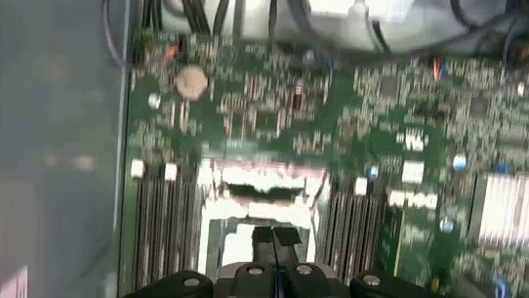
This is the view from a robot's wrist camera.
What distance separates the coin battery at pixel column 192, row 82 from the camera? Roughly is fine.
24 cm

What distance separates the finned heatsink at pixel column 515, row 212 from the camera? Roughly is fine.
24 cm

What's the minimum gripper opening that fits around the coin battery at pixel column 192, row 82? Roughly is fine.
2 cm

